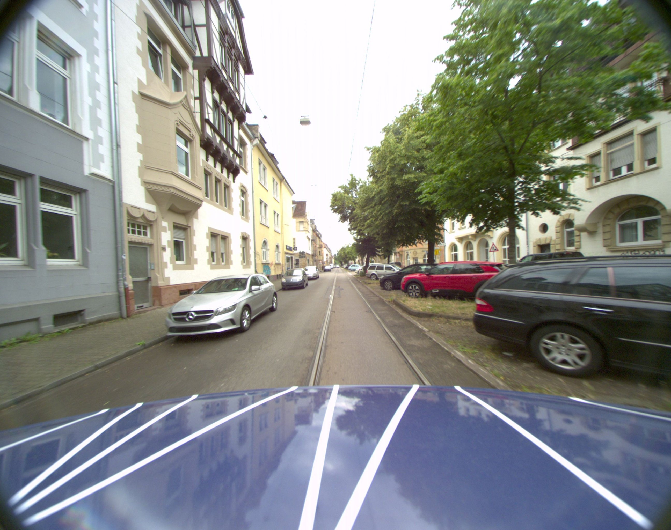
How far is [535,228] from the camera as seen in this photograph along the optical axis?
18154mm

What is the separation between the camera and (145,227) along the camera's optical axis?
8.60 meters

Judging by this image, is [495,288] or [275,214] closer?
[495,288]

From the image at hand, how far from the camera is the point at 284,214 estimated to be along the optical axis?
28.8 metres

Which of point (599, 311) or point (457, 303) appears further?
point (457, 303)

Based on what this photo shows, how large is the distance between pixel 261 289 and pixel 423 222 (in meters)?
9.90

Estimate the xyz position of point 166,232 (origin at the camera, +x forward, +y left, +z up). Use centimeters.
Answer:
(930, 674, 138)

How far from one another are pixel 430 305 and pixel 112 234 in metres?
10.1

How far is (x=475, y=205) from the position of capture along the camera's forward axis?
4965mm

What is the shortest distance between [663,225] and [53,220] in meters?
23.9

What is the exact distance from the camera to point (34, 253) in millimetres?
5257

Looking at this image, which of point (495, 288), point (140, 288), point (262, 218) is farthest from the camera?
point (262, 218)

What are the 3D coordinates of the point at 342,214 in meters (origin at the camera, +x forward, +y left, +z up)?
(23.73, -0.56, 5.35)

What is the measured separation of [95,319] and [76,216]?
281 centimetres

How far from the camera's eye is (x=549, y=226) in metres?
16.9

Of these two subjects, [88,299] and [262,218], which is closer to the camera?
[88,299]

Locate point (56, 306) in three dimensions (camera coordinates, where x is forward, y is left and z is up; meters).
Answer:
(5.61, 6.68, -0.92)

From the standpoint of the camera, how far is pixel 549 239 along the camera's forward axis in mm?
16972

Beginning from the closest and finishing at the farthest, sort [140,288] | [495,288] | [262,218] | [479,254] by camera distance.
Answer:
[495,288] → [140,288] → [262,218] → [479,254]

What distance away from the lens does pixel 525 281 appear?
3323 millimetres

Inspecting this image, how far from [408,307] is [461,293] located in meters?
2.07

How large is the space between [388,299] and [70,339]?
10126 mm

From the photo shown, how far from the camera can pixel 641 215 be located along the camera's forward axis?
46.0ft
